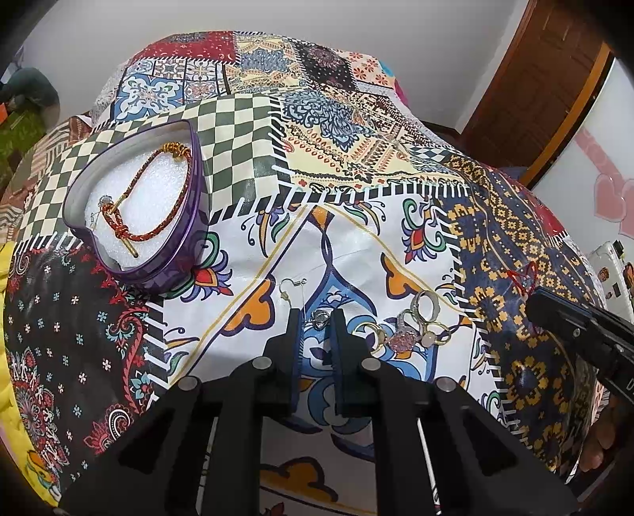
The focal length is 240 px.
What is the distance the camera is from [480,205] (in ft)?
0.613

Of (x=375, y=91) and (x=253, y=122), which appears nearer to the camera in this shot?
(x=253, y=122)

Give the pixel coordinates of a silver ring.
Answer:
(319, 318)

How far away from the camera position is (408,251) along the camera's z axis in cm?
15.1

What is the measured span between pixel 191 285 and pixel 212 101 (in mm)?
147

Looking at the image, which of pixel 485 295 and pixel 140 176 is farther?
pixel 485 295

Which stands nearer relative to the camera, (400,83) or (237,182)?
(237,182)

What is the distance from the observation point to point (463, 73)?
1.238 m

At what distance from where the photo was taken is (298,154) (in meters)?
0.153

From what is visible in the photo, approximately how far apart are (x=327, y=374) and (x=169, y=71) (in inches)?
20.40

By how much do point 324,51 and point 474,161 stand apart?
500 mm

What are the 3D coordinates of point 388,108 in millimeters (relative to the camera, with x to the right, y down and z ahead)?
(166, -346, 484)

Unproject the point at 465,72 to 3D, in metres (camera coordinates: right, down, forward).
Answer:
(1.157, -1.427, 1.226)

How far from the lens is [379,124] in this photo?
0.436m

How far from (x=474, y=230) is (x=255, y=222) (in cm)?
17.0

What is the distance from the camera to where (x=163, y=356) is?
0.091 metres

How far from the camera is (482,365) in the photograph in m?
0.125

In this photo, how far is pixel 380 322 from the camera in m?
0.133
